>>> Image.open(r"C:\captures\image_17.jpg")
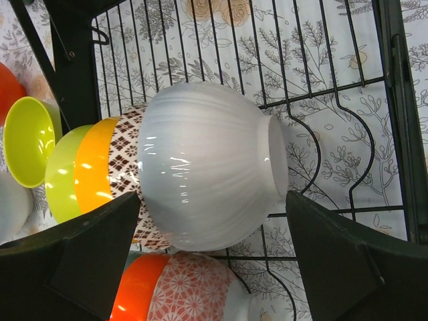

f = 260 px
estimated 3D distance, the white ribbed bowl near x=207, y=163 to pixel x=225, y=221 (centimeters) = 3
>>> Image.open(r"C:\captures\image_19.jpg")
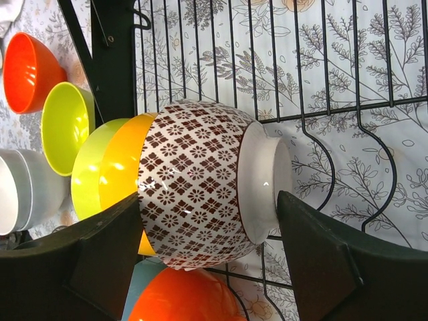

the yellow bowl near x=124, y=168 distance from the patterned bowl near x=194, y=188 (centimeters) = 5
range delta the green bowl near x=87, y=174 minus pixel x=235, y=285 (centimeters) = -7
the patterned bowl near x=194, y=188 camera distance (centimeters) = 13
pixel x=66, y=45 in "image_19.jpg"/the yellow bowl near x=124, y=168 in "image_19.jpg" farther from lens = pixel x=66, y=45 in "image_19.jpg"
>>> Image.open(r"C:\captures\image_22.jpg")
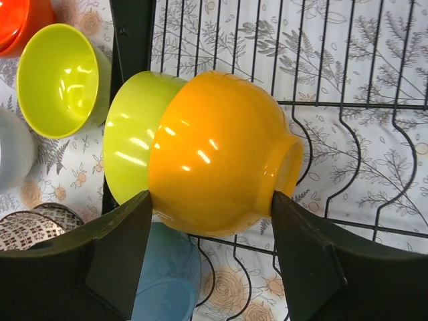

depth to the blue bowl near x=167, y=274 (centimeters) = 19
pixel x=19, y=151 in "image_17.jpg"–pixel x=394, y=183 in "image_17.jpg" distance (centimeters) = 44
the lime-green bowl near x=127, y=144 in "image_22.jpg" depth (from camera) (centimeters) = 15
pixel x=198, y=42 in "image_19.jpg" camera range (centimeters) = 26
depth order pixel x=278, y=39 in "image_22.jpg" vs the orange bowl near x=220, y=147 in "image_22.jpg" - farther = pixel x=278, y=39 in "image_22.jpg"
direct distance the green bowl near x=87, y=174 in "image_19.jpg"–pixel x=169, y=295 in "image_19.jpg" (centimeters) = 10
